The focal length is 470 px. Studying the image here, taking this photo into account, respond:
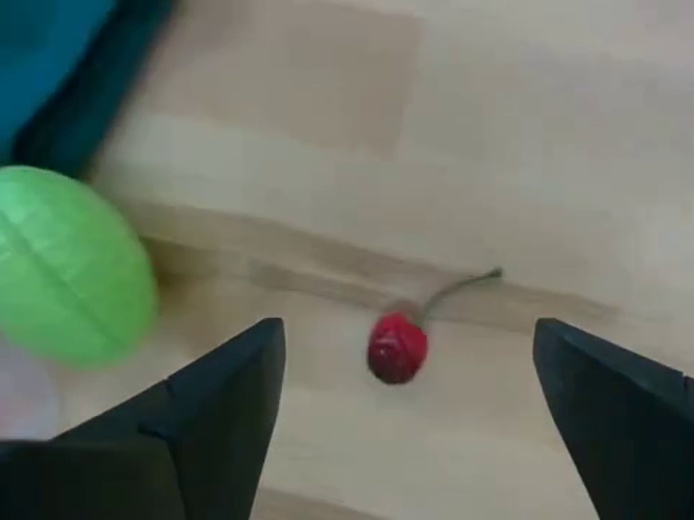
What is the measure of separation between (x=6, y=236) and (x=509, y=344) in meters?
0.157

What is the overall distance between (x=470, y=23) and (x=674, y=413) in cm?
12.3

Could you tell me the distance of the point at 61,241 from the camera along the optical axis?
139mm

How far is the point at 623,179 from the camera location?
5.52 inches

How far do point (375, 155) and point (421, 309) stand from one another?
0.178ft

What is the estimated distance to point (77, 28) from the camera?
0.496 ft

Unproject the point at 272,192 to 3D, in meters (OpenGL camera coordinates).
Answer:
(-0.025, 0.023, -0.163)

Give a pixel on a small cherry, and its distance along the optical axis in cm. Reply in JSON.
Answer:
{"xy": [398, 347], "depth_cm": 14.5}

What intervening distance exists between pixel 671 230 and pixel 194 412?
0.483ft

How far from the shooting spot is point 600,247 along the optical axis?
0.145 meters

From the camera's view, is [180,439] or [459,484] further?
[459,484]

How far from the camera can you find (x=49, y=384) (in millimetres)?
195

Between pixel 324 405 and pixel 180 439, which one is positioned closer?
pixel 180 439

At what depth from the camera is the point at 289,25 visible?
151 mm

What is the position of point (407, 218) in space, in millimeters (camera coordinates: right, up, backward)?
(20, 14, -156)

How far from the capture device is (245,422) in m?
0.080

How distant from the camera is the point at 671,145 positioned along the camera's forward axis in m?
0.136

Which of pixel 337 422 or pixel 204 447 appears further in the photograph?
pixel 337 422
